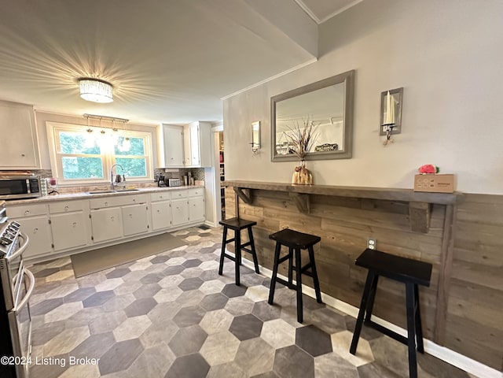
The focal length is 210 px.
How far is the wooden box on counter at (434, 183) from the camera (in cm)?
129.8
